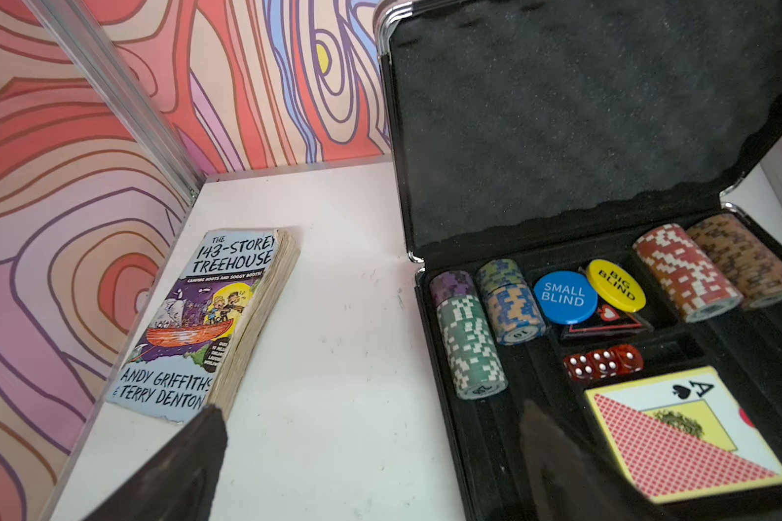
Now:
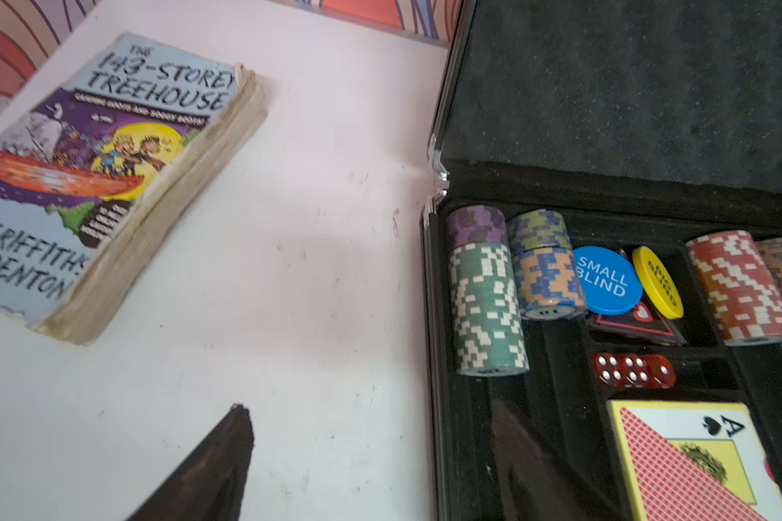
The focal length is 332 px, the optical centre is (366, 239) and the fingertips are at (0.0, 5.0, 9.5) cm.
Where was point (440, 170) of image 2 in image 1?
[412, 257]
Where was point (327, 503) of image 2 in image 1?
[387, 518]
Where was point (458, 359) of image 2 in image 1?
[454, 387]
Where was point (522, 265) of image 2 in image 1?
[489, 304]
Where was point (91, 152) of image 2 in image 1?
[202, 313]
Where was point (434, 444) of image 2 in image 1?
[454, 457]
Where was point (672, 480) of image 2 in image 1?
[651, 444]
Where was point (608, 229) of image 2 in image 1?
[558, 256]
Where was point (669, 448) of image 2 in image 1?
[644, 418]
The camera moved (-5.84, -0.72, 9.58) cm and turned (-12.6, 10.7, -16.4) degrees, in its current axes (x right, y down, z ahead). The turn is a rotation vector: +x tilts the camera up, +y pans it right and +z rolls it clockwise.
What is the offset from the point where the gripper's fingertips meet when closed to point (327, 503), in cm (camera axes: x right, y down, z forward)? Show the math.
Match in image 1: (387, 518)
Lens distortion: small
With the camera's turn undone = (387, 518) rotated by (12.6, -10.7, 16.4) degrees = (266, 404)
Parallax in y = 404 − 503 = -99 px
Pixels from centre = 404 − 239 = 165 px
Depth = (focal length × move down − pixels from centre × move ahead) ÷ parallax = (332 × (-0.72) − 165 × 9.58) ÷ (-99) = (-239.04 − 1580.7) ÷ (-99) = -1819.74 ÷ (-99) = 18.4 cm
Right of the camera ≈ -2.2 cm
Down from the camera ≈ 13.8 cm
Offset = (right, down, depth) − fingertips = (-2.2, 13.8, 18.4) − (0.0, 5.0, 9.5) = (-2.2, 8.8, 8.9) cm
If I closed now, would that point be between the fingertips? no
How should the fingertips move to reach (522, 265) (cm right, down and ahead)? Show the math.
Match in image 1: (489, 304)
Lens distortion: small
With the camera's turn undone = (489, 304) rotated by (12.6, -10.7, 16.4) degrees = (409, 251)
Parallax in x = 409 − 522 = -113 px
Pixels from centre = 409 − 366 = 43 px
Depth = (focal length × move right − pixels from centre × move ahead) ÷ parallax = (332 × (-5.84) − 43 × 9.58) ÷ (-113) = (-1938.88 − 411.94) ÷ (-113) = -2350.82 ÷ (-113) = 20.8 cm
Right of the camera = (x − centre x) × depth ÷ focal length = (522 − 366) × 20.8 ÷ 332 = 9.8 cm
Down from the camera = (y − centre y) × depth ÷ focal length = (265 − 239) × 20.8 ÷ 332 = 1.6 cm
Offset = (right, down, depth) − fingertips = (9.8, 1.6, 20.8) − (0.0, 5.0, 9.5) = (9.8, -3.4, 11.3) cm
If I closed now, would that point be between the fingertips? no
